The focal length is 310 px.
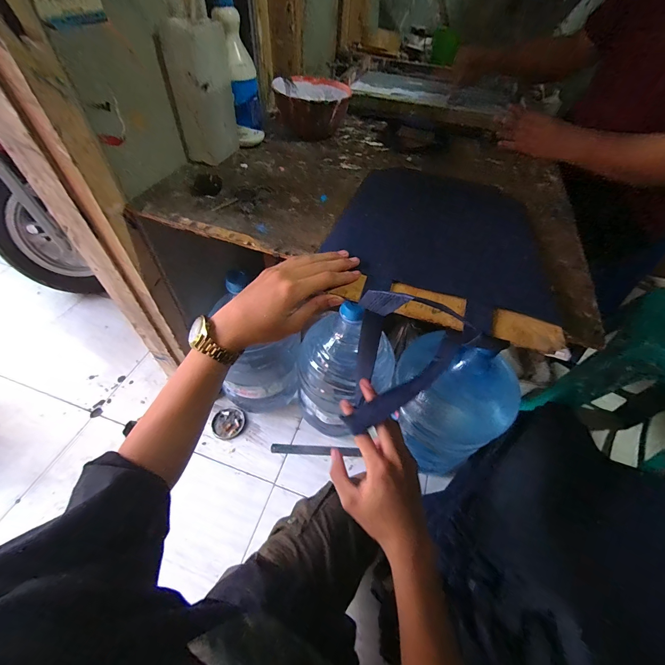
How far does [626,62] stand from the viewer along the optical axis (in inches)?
29.31

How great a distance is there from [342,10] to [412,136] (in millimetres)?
1130

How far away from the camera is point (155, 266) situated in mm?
597

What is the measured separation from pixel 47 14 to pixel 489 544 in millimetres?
896

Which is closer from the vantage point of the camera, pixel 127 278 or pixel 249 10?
pixel 127 278

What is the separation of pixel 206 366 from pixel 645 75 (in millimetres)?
1146

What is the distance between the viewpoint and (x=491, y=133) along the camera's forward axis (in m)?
0.76

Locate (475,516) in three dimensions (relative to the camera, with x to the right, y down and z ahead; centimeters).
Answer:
(24.4, 31.4, 52.1)

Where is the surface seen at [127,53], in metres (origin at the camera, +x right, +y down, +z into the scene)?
(-0.290, -0.393, 0.430)

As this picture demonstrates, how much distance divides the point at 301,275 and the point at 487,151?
2.217 ft

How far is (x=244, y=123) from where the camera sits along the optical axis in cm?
61.1

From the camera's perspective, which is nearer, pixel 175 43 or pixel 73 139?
pixel 73 139

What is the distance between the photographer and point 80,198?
1.472ft

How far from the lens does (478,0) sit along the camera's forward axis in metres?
1.44

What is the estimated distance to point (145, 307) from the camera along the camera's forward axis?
2.073ft

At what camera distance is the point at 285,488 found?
0.85 meters

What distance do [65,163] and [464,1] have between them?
199.4 centimetres

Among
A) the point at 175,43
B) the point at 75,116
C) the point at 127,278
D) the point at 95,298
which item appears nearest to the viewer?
the point at 75,116

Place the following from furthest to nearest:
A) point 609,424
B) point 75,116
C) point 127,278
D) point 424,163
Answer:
1. point 609,424
2. point 424,163
3. point 127,278
4. point 75,116

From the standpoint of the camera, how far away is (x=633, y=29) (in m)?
0.72

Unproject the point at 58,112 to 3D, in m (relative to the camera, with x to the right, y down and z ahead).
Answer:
(-0.332, -0.267, 0.370)

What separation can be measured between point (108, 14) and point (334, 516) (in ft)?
2.86

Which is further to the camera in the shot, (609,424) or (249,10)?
(609,424)
